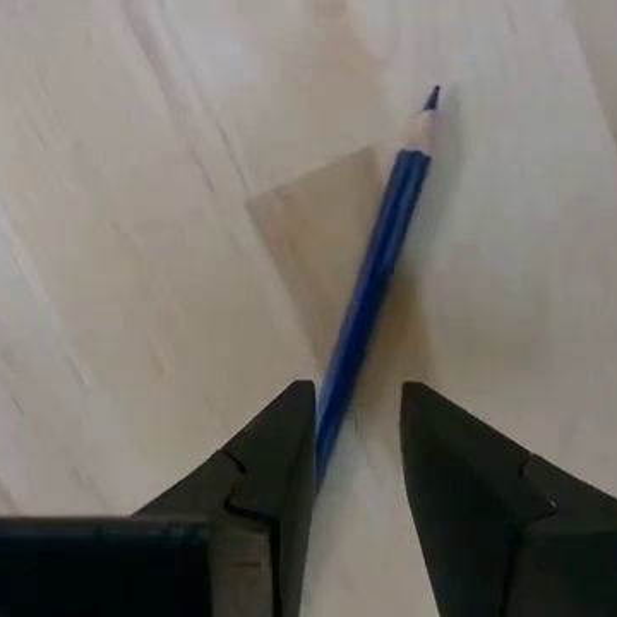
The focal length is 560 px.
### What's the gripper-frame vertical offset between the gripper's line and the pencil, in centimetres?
4.5 centimeters up

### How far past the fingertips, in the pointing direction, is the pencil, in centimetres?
2.7 centimeters

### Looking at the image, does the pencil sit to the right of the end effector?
yep

